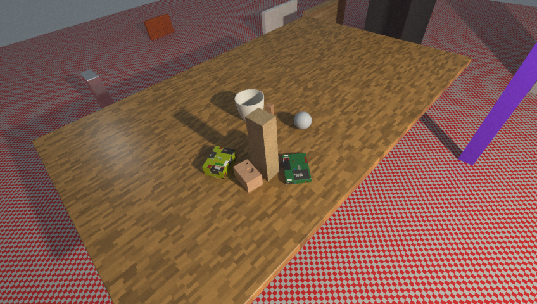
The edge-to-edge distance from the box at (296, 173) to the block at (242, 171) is 61 mm.
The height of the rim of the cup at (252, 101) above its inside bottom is 75 mm.
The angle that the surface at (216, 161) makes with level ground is 0°.
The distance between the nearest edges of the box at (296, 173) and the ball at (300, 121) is 104 mm.
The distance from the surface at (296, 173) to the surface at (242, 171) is 145 mm.
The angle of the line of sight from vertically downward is 45°.
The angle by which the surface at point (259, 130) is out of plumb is 0°.
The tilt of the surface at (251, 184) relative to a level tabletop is 89°.
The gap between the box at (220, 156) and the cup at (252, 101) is 153 mm.
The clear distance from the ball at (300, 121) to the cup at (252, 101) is 112 mm.
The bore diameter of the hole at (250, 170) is 18 mm.
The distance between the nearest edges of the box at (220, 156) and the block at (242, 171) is 24 mm.
